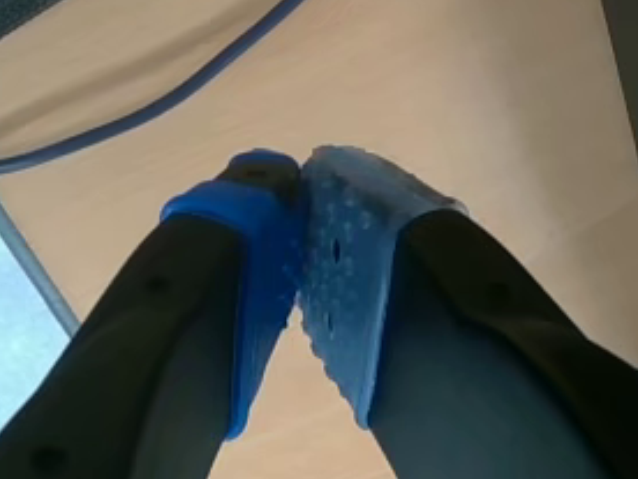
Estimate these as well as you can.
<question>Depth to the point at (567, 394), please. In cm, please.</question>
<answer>It's 8.0 cm away.</answer>
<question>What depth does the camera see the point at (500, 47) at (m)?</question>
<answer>Depth: 0.327 m.</answer>
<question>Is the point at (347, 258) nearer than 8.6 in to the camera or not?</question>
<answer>yep</answer>
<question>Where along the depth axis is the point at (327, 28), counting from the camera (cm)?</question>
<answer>Maybe 31.1 cm.</answer>
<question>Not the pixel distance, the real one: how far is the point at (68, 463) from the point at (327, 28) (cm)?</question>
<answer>Just about 25.9 cm.</answer>
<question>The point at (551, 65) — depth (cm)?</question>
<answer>Depth: 33.5 cm.</answer>
